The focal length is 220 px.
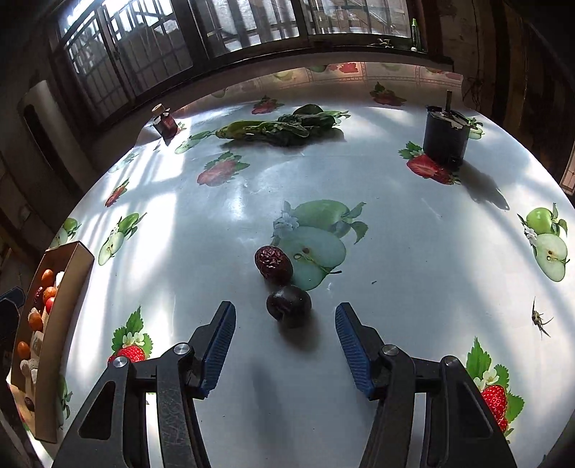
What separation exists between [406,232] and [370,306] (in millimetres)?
70

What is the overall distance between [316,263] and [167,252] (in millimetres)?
144

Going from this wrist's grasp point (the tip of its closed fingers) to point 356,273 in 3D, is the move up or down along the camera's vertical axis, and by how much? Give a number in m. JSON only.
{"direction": "up", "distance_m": 0.020}

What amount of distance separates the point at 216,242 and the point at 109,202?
0.337 m

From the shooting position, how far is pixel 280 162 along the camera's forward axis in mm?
251

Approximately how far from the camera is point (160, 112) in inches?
17.18

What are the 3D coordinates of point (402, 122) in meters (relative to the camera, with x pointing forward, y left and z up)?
(0.275, -0.191, 0.203)

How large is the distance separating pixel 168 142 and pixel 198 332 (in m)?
0.524

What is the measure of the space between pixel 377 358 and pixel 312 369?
54mm

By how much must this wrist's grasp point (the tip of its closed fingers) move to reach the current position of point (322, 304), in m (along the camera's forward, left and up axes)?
(0.008, -0.024, 0.001)

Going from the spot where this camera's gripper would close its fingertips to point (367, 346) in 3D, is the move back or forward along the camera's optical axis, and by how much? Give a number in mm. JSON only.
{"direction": "back", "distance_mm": 51}

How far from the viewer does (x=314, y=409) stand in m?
0.099

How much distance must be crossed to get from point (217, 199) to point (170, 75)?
5.114ft

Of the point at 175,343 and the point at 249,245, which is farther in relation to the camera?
the point at 249,245

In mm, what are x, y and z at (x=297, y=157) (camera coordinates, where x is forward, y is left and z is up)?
(249, -16, 109)

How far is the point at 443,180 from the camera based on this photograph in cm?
18.2

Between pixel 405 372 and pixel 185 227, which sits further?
pixel 185 227

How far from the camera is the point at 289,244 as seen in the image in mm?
172

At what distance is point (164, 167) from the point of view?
0.340 m

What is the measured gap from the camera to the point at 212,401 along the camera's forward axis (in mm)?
110

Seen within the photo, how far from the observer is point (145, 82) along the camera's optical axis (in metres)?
1.040

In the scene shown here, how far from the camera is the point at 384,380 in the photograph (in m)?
0.063

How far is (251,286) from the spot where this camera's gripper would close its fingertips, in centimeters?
3.8

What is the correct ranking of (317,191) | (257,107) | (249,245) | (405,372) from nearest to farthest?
(405,372), (249,245), (317,191), (257,107)

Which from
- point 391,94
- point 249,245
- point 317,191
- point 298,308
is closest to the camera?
point 298,308

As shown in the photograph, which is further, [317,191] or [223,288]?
[317,191]

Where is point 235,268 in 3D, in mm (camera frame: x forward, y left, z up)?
(169, 38, -16)
